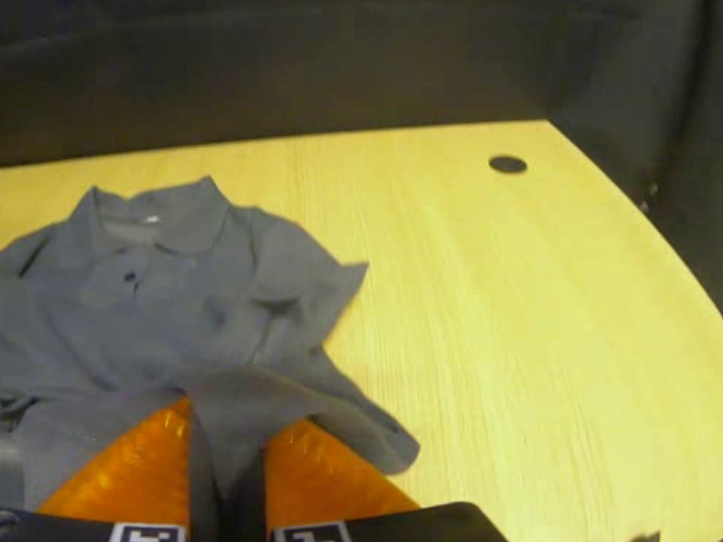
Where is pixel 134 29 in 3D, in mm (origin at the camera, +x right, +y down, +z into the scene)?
(-272, -347, 460)

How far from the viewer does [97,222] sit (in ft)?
1.588

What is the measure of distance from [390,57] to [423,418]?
501 millimetres

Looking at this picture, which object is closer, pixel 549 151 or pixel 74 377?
pixel 74 377

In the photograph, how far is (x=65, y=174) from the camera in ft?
1.989

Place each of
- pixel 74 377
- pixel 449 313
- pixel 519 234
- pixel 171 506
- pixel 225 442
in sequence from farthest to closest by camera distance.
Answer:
pixel 519 234 > pixel 449 313 > pixel 74 377 > pixel 225 442 > pixel 171 506

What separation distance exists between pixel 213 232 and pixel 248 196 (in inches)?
3.95

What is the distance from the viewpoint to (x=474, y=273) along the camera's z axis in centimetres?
45.3

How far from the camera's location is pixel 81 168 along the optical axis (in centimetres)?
61.7

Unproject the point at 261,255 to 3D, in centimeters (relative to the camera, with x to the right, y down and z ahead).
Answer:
(-9.6, -1.6, 44.2)

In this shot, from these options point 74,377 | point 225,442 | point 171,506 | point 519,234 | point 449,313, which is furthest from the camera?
point 519,234

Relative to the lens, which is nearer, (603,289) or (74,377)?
(74,377)

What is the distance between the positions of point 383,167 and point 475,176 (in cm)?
12.5

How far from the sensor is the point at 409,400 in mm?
346

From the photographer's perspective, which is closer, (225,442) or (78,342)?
(225,442)

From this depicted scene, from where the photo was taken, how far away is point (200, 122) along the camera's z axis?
61.6 cm

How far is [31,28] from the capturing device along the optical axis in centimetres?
41.1

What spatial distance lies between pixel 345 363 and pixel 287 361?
5.0cm

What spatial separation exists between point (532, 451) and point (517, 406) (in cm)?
4.5

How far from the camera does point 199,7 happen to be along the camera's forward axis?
0.455m

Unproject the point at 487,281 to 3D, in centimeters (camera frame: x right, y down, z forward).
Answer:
(12.4, 1.5, 44.2)

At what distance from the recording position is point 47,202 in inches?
21.70

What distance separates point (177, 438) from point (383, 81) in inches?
23.79
